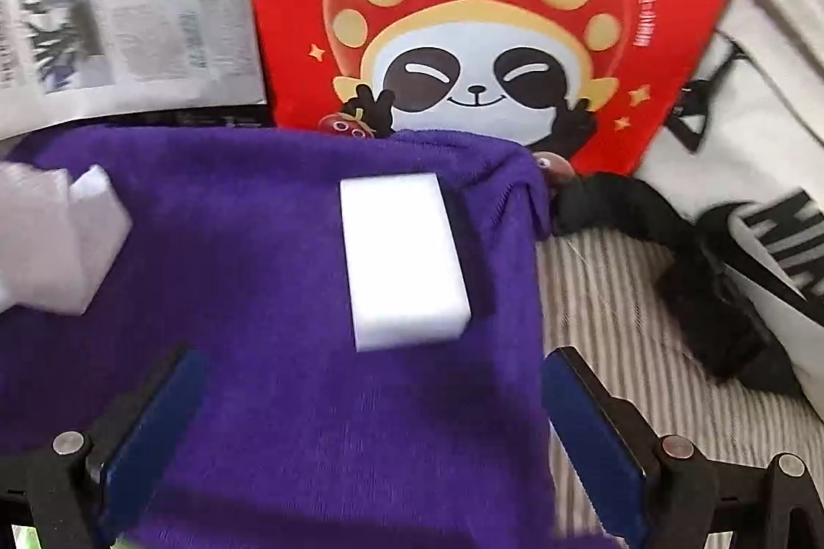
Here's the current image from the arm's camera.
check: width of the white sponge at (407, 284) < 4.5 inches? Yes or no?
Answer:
Yes
